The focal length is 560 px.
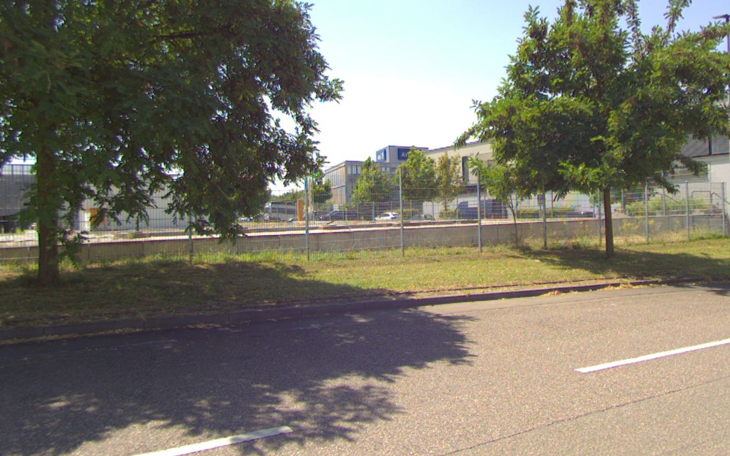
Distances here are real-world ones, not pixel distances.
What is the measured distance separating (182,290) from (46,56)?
4034mm

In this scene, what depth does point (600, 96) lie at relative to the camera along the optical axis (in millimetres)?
14298

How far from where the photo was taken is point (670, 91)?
13249 mm

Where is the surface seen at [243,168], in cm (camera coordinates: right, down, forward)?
(-209, -99, 967)

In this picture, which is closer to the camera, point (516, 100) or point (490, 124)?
point (490, 124)

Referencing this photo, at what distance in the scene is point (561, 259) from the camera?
14288 mm

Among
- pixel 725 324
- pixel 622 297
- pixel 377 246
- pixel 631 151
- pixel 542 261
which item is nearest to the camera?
pixel 725 324

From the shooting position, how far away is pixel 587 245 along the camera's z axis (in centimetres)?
1720

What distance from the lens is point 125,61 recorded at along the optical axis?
7001mm

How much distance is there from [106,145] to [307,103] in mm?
2996

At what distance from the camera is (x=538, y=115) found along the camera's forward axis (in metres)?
13.7

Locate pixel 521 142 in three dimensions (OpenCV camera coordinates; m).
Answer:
(4.59, -2.42, 16.20)

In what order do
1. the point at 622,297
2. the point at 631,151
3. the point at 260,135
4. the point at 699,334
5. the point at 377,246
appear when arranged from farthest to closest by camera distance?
the point at 377,246 > the point at 631,151 > the point at 622,297 > the point at 260,135 > the point at 699,334

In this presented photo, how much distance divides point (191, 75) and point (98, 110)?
1.21 meters

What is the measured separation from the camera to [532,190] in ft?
52.2

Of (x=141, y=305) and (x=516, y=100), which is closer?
(x=141, y=305)

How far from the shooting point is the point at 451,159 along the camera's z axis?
57.8 m

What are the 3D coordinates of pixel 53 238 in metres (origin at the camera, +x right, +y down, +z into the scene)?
(-3.79, 0.12, 6.93)

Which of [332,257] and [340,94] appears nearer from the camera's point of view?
[340,94]

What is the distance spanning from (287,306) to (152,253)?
16.7 ft

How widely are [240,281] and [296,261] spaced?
8.12ft

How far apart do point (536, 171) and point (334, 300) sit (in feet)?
22.8

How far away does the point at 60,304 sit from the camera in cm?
752
